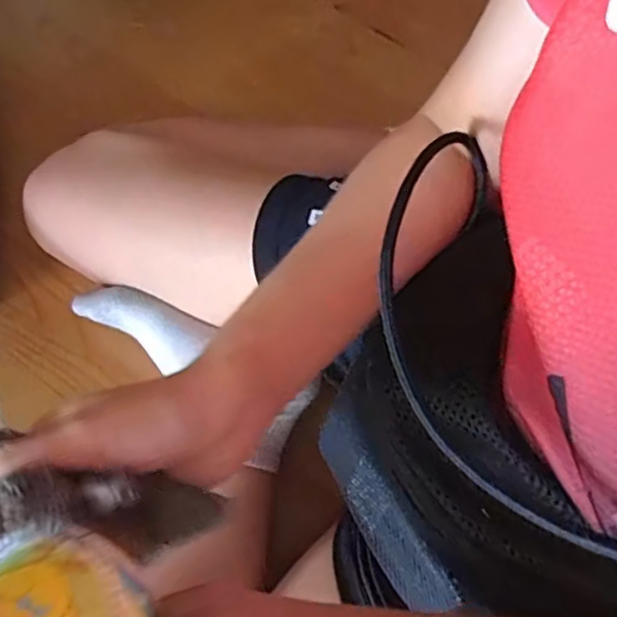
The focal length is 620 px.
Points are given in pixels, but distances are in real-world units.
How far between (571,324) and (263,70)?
63.1cm

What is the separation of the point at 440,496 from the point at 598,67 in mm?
185

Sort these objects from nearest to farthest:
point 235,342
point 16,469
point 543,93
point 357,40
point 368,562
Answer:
1. point 16,469
2. point 543,93
3. point 235,342
4. point 368,562
5. point 357,40

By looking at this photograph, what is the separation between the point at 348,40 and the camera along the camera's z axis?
77.4 centimetres

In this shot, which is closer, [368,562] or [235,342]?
[235,342]

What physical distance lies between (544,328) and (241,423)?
12.0 cm

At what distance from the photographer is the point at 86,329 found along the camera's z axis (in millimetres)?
550

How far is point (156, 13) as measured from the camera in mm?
808

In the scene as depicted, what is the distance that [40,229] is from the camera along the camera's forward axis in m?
0.507

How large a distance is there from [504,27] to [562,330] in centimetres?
15.2

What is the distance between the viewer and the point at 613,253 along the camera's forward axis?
0.676ft

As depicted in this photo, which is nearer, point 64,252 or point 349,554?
point 349,554

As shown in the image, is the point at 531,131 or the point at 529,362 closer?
the point at 531,131

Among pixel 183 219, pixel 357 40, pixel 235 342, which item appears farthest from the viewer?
pixel 357 40

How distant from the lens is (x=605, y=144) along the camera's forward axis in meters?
0.211

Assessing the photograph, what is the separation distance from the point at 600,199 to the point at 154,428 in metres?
0.171

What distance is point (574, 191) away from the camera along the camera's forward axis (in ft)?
0.723

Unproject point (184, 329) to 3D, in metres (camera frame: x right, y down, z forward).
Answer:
(-0.100, 0.018, 0.488)

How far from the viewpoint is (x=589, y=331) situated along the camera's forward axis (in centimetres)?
21.2

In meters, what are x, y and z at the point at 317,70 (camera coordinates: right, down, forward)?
(0.006, -0.276, 0.752)

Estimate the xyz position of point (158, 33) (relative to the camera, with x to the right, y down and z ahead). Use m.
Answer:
(-0.193, -0.347, 0.791)

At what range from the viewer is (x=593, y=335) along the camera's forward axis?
0.211 m

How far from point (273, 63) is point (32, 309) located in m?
0.424
